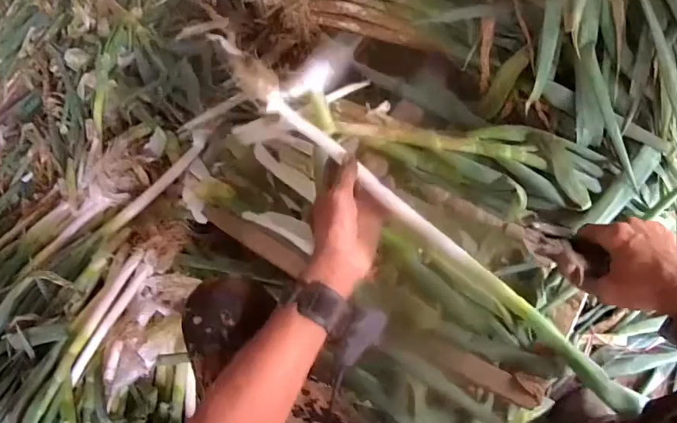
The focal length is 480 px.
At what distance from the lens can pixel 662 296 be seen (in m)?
0.342

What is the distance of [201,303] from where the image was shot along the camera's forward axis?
0.480 m

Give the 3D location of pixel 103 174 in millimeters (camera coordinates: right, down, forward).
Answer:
(-561, -77, 1029)

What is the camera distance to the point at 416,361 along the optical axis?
582 mm

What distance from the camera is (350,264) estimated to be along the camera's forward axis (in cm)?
47.8

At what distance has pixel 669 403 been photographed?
0.411 m

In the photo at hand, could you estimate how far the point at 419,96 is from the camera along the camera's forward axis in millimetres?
721

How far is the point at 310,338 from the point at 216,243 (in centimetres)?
62.5

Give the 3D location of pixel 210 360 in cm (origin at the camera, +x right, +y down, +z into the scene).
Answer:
(-13.6, 15.5, 46.9)

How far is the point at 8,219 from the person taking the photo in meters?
1.220

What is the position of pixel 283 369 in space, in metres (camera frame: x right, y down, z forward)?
(-0.054, 0.145, 0.424)

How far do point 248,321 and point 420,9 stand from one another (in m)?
0.519

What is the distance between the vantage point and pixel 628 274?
37.5 centimetres

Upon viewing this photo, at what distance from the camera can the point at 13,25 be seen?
1588 mm
